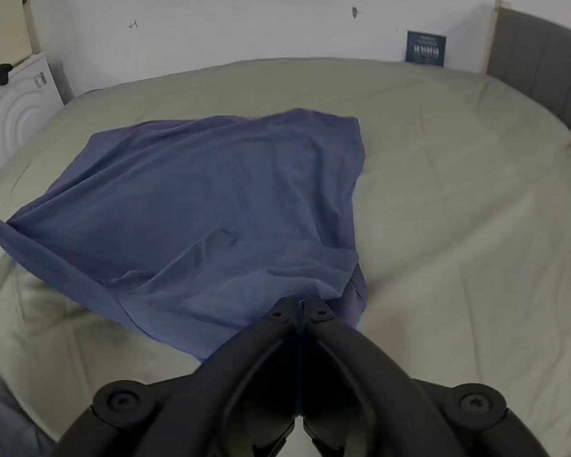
What distance is the surface at (320, 48) from the camera at? A rough figure will do. Spell it out. -> Eighty-two centimetres
between the surface at (404, 284) and the surface at (413, 54) which is further from camera -> The surface at (413, 54)
How far does the camera sit from the surface at (495, 234)? A rough figure will do. Spell it out. -> Twenty-five centimetres
